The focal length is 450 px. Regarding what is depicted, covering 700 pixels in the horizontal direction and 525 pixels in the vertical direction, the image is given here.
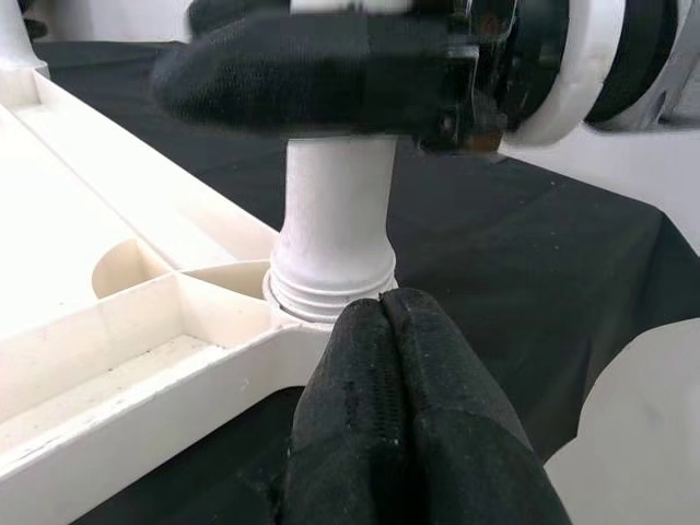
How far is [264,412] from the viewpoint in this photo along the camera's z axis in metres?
0.183

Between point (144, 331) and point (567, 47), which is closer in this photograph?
point (567, 47)

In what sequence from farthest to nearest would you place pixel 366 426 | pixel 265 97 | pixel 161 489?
pixel 161 489 > pixel 265 97 > pixel 366 426

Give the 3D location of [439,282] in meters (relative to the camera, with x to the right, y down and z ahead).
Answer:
(0.055, 0.013, 0.283)

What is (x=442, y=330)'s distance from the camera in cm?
7.5

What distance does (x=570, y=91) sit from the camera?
4.48 inches

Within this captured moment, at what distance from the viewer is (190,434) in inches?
6.56

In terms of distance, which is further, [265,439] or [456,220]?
[456,220]

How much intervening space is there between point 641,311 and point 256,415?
0.335 metres

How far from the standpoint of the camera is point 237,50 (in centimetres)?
9.6

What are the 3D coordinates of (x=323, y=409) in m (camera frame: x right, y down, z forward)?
(-0.004, 0.021, 0.062)

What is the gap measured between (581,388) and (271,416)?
0.192 metres

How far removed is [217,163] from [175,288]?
0.790 ft

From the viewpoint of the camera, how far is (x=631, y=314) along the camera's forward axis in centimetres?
34.1

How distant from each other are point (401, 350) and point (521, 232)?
0.312m

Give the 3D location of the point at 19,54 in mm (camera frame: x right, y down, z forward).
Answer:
(-343, -215, 457)

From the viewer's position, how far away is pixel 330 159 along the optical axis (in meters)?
0.154

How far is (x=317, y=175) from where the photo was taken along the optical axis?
160 millimetres

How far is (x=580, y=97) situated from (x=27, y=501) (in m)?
0.183

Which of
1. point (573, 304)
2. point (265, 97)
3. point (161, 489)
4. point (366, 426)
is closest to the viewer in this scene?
point (366, 426)

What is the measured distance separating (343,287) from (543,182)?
34.4 cm

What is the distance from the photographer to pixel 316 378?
7.1cm

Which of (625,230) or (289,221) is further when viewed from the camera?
(625,230)
